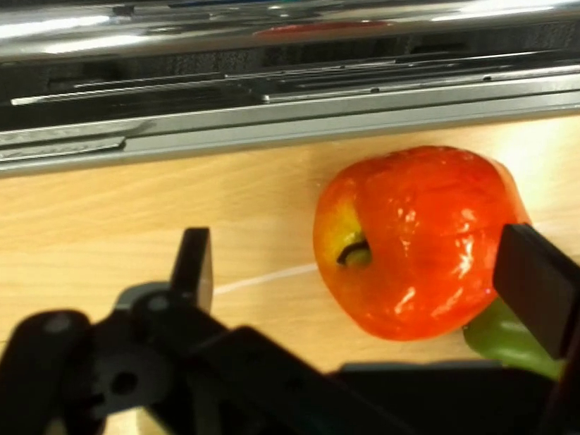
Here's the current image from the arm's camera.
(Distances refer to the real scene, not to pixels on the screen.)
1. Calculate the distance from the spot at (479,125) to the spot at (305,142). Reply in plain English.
Estimated: 3.2 inches.
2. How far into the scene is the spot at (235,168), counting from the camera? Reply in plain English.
Looks like 8.9 inches.
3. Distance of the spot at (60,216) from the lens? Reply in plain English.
It's 8.7 inches away.
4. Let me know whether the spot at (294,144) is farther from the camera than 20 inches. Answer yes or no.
No.
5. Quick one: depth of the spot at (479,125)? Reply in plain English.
Its depth is about 9.4 inches.
